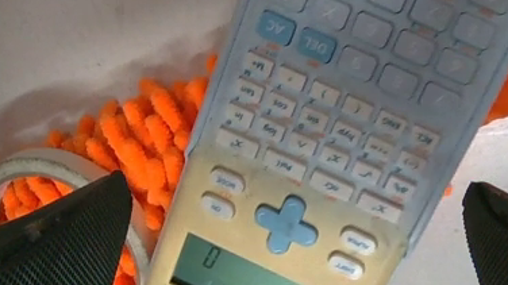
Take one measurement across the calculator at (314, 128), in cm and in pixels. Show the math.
Actual size ~ 7.9 cm
Endpoints: (210, 86), (447, 183)
Size in pixels = sqrt((447 - 210)**2 + (183 - 86)**2) = 256 px
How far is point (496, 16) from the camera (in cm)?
14.6
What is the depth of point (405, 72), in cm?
15.2
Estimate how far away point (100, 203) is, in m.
0.129
